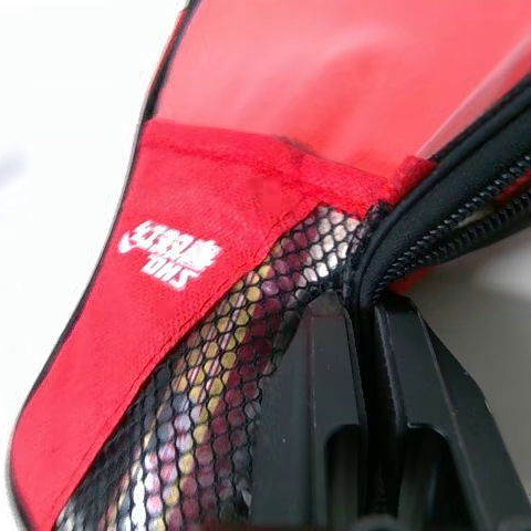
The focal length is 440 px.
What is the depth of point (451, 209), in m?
0.07
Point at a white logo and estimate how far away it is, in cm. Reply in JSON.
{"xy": [172, 248], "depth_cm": 11.7}
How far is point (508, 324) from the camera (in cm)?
9.0
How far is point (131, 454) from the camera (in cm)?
9.8
